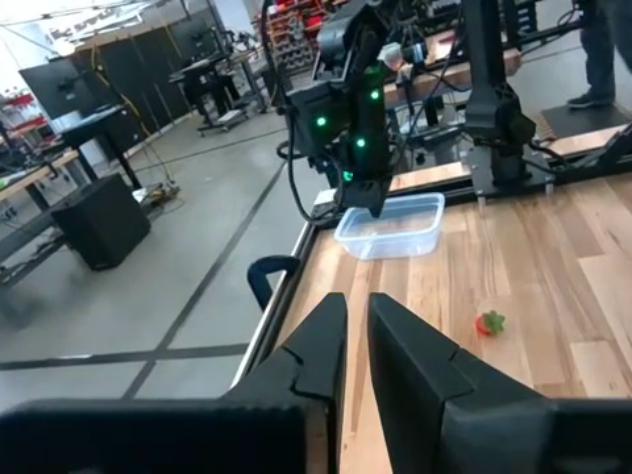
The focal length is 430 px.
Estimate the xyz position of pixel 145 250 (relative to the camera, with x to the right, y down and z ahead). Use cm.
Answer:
(-140.3, 11.4, 353.5)

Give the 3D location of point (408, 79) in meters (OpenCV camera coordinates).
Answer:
(0.356, -0.602, 1.628)

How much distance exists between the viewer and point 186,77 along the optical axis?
5.539 metres

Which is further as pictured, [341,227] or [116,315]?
[116,315]

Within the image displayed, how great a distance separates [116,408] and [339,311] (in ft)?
0.202

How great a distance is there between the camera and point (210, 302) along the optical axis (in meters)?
2.532

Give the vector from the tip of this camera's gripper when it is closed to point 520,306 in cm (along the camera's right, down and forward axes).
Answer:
(23.6, 6.4, 40.1)

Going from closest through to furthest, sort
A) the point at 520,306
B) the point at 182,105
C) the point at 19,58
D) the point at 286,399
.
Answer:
the point at 286,399
the point at 520,306
the point at 19,58
the point at 182,105

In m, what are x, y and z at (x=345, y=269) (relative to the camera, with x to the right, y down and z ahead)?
(0.049, 0.053, 0.707)

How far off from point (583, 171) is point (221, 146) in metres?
5.062

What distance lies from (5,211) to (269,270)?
3.457m

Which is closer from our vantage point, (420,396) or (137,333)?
(420,396)

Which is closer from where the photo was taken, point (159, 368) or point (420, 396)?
point (420, 396)

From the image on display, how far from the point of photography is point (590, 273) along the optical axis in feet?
1.689

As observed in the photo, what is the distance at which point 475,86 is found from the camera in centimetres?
66.4

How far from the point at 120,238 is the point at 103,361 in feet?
4.581

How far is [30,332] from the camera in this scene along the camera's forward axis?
115.70 inches

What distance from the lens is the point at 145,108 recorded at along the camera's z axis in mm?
5280

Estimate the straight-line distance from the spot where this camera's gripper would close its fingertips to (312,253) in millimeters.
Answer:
681

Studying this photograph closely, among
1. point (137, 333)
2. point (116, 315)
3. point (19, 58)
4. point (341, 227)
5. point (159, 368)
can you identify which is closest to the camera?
point (341, 227)

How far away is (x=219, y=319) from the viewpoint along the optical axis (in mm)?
2349

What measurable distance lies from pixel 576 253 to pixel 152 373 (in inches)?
81.47

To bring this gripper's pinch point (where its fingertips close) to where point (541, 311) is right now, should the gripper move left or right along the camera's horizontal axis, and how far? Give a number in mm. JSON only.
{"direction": "right", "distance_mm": 253}

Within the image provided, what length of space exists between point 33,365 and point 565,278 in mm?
2960

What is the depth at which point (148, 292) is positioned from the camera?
2.898m

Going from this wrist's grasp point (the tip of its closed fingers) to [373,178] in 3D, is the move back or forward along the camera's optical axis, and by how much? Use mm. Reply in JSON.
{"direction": "forward", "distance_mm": 445}

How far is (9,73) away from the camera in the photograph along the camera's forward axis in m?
4.201
